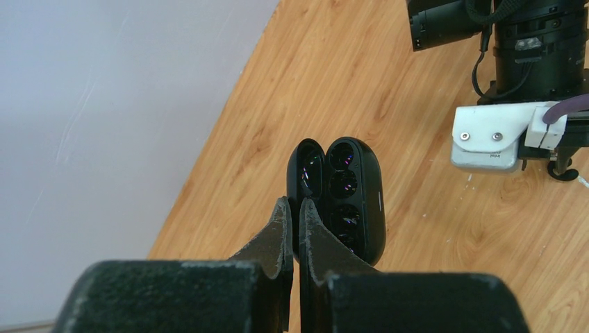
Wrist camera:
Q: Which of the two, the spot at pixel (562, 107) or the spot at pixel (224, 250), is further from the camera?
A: spot at pixel (224, 250)
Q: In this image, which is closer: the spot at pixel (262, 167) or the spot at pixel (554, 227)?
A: spot at pixel (554, 227)
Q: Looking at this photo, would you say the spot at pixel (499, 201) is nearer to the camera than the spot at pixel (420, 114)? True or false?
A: True.
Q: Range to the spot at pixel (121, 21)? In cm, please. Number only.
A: 46.4
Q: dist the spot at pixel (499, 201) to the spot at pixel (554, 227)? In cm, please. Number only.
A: 5.4
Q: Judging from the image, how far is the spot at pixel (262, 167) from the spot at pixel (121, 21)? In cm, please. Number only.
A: 32.1
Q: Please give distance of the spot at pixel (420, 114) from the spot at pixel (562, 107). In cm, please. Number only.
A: 25.1
